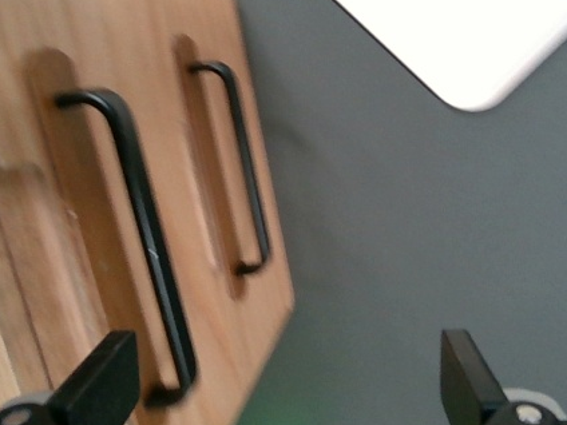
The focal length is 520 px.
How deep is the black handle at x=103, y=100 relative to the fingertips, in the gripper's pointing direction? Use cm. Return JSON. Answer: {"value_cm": 10.2}
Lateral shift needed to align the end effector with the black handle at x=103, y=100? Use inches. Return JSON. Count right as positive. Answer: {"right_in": -3.7}
